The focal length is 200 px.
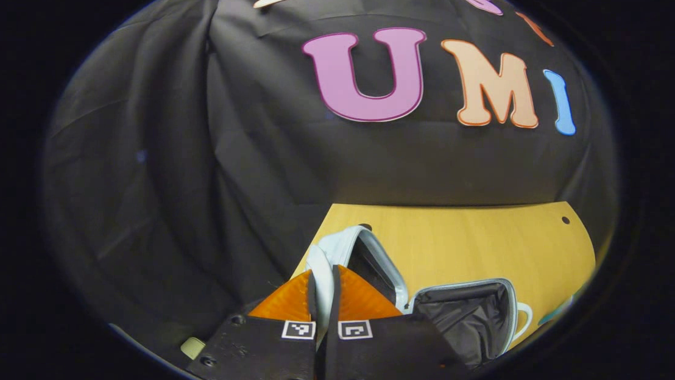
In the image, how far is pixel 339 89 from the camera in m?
0.451

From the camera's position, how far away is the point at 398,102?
43.3cm

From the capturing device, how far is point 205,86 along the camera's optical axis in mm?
456

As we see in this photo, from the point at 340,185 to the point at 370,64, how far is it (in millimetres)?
428

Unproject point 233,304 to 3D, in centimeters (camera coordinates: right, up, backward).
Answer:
(-43.9, -56.8, -61.6)

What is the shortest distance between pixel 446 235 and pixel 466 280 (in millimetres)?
177

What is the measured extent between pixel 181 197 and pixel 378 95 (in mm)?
652

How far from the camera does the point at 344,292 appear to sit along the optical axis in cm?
10.2

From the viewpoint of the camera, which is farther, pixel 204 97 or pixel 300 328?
pixel 204 97

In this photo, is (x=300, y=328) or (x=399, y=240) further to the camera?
(x=399, y=240)

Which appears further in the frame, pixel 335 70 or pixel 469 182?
pixel 469 182

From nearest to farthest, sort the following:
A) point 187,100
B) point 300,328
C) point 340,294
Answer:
point 300,328 → point 340,294 → point 187,100

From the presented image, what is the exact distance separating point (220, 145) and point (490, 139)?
33.87 inches

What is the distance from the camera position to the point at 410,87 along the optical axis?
39.9 centimetres

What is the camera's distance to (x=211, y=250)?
552mm

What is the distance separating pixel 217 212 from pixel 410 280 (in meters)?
0.640

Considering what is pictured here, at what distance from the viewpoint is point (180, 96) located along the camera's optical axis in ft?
1.258

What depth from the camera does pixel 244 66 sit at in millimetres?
439

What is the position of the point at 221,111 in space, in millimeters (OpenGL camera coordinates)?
(-385, 298, -518)

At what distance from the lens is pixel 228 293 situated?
1.968ft

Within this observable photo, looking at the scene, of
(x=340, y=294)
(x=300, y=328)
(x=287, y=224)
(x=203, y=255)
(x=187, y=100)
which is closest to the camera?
(x=300, y=328)

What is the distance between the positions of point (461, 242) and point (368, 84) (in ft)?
1.778

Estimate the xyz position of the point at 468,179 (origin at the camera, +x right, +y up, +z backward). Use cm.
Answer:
(41.7, 3.4, -51.7)
